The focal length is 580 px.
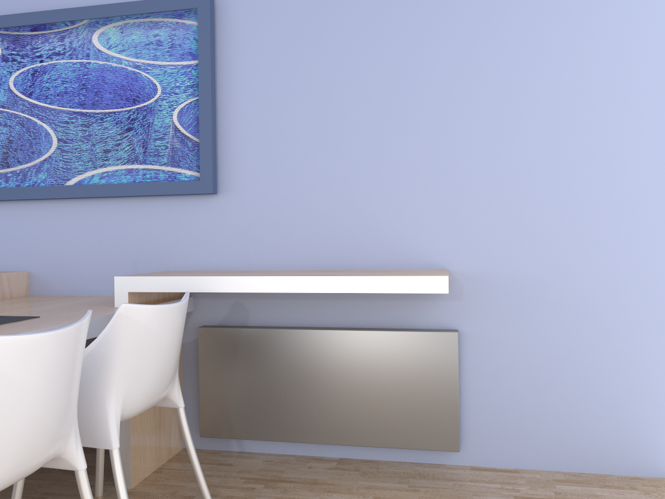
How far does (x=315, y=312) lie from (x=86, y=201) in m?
1.26

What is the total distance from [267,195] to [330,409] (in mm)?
992

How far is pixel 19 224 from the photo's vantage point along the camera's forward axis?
289cm

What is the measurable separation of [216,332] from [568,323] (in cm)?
152

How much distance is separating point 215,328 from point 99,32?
150cm

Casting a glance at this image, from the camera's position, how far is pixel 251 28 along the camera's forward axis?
104 inches

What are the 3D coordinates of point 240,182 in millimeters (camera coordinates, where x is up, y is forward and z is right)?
(307, 2654, -423)

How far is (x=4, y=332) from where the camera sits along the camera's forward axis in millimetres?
1645

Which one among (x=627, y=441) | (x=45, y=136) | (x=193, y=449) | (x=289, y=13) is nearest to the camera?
(x=193, y=449)

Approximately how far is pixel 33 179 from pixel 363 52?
169 cm

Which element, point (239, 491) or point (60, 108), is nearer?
point (239, 491)

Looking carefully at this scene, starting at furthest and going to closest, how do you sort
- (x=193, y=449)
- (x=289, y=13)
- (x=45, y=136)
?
(x=45, y=136) > (x=289, y=13) > (x=193, y=449)

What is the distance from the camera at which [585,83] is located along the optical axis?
2353 mm

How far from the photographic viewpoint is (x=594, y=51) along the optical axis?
7.69 ft

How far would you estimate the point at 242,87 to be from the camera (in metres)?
2.65

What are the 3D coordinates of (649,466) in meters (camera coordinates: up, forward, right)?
(-0.88, 2.32, 1.28)

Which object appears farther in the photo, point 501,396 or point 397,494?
point 501,396

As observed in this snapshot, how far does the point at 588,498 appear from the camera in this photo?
7.03ft

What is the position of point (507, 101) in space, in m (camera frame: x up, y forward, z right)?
(0.62, 2.42, 0.73)

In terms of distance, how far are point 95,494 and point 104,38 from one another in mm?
2001

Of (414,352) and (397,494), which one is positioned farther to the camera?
(414,352)

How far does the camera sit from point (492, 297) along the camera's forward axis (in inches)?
95.9

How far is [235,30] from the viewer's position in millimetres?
2649
